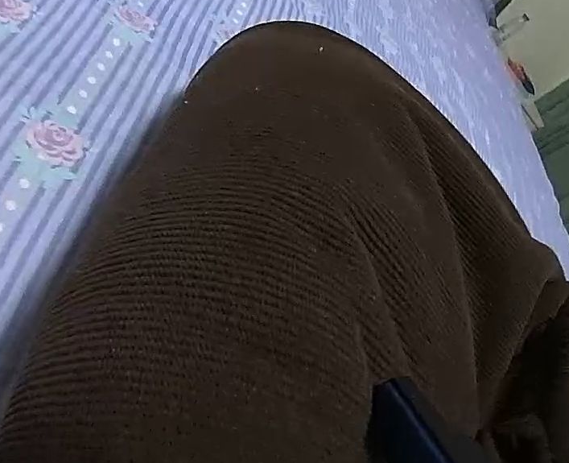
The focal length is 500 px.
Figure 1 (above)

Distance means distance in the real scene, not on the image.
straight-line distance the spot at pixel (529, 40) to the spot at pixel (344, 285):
2319 mm.
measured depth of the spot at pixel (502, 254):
178 mm.
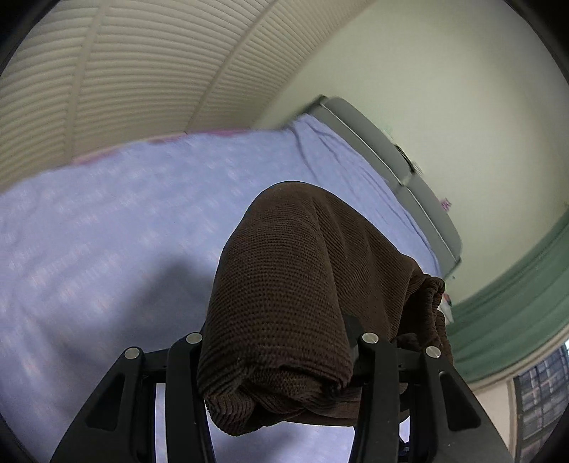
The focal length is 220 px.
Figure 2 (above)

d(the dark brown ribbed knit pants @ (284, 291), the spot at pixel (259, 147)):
810 mm.
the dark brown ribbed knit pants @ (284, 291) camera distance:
76 mm.
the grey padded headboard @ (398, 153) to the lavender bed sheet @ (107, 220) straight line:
1824 mm.
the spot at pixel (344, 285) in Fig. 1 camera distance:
112 mm.
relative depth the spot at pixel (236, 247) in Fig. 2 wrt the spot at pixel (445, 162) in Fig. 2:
-1333 mm.
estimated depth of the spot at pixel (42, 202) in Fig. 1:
154 mm.
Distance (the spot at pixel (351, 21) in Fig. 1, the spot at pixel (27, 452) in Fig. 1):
433 mm.
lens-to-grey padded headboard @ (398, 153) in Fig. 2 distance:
1457 mm.
